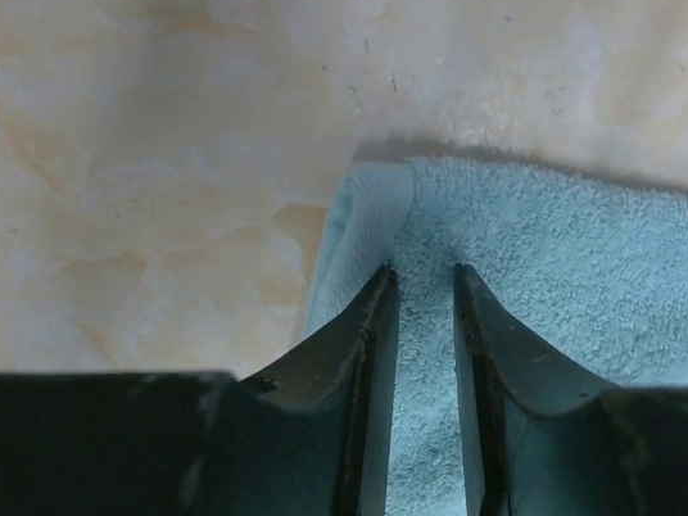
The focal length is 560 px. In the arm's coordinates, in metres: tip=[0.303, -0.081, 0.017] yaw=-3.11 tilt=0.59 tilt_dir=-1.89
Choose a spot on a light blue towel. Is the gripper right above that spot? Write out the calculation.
Light blue towel: pixel (684, 290)
Going straight down, the gripper lands at: (420, 272)
Offset right in the image: about 0.086 m
Offset up in the image: about -0.015 m
Image right, in the arm's axes = (cos(yaw), sin(yaw)) = (cos(-3.11), sin(-3.11)) = (-1.000, -0.032)
Image up, in the arm's axes = (-sin(yaw), cos(yaw)) = (0.032, -1.000)
Move = offset right * image right + offset up * image up = 0.086 * (-1.000, -0.032) + (-0.015) * (0.032, -1.000) = (-0.086, 0.012) m
Target = tip + move = (0.303, -0.081) + (-0.086, 0.012) = (0.217, -0.069) m
Length of the move = sqrt((-0.086)^2 + 0.012^2) = 0.087 m
Lined up (within 0.02 m)? 0.087 >= 0.02, so no
